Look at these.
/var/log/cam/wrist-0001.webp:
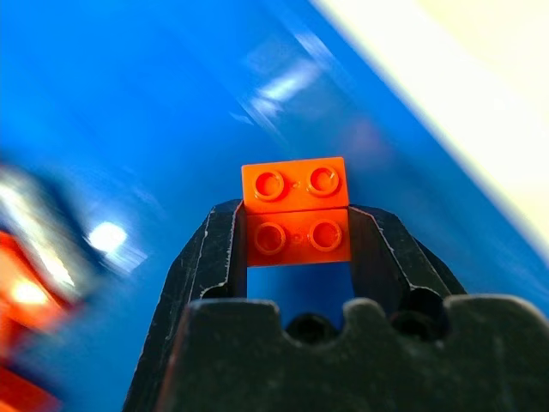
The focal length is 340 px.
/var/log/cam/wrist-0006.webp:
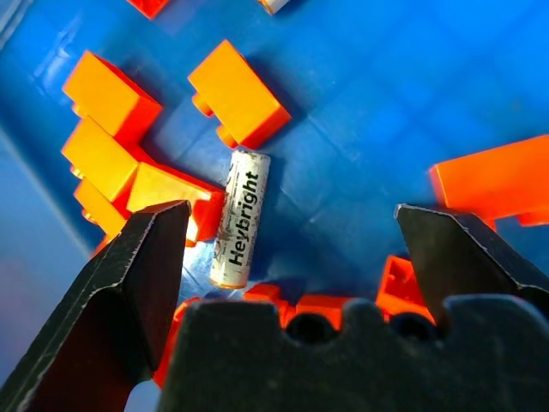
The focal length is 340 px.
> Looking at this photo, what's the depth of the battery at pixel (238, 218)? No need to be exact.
11 centimetres
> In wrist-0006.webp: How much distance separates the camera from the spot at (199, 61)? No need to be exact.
13 centimetres
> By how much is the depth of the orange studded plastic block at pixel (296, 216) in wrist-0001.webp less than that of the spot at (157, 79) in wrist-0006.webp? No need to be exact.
3 centimetres
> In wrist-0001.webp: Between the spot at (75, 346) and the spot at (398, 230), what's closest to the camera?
The spot at (398, 230)
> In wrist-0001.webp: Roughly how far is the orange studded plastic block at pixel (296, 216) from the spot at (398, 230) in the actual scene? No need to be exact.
3 centimetres
